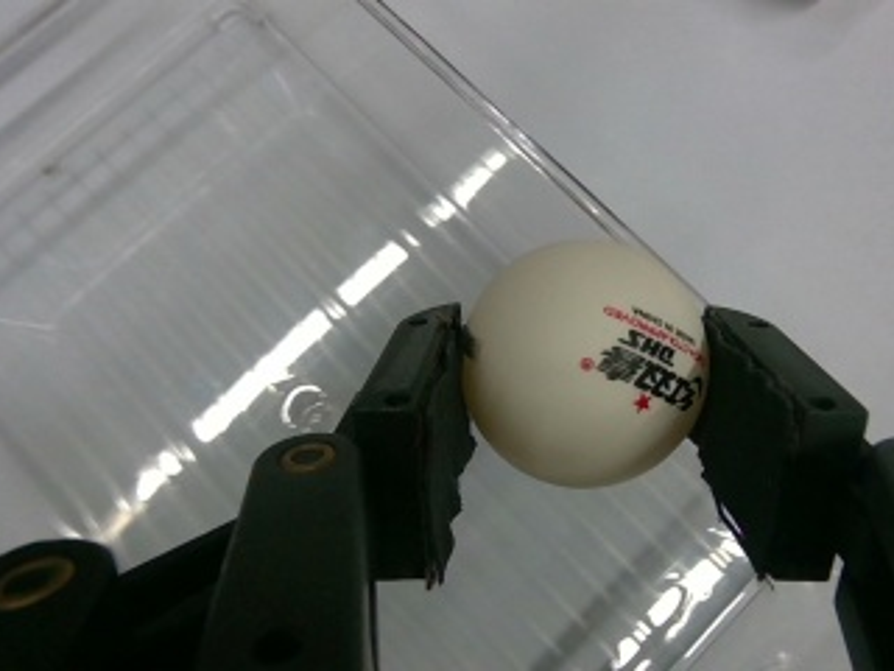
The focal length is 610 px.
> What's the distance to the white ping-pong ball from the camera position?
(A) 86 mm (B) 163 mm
(A) 86 mm
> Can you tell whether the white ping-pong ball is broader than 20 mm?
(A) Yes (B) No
(A) Yes
